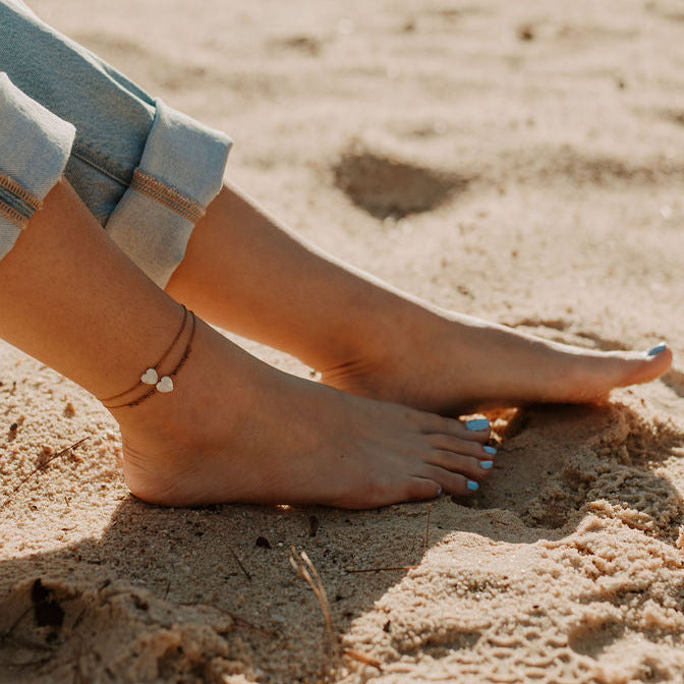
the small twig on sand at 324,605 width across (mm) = 5
